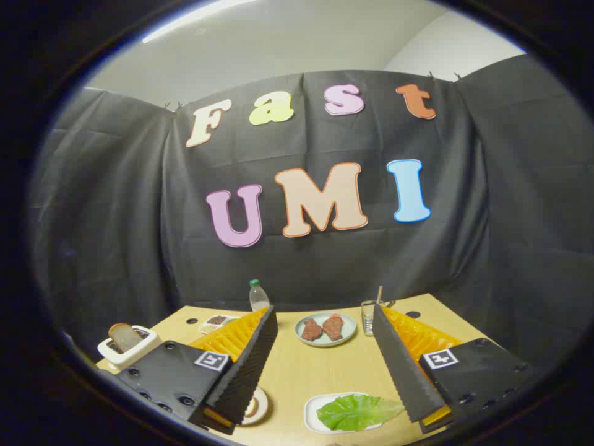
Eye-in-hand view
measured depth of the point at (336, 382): 32.1 cm
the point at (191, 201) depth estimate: 91.8 cm
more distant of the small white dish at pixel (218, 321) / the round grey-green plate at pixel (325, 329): the small white dish
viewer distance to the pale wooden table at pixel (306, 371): 37.9 cm
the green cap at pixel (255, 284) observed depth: 60.5 cm
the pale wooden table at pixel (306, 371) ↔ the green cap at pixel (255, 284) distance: 33.9 cm
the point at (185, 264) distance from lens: 94.2 cm
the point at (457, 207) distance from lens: 64.9 cm
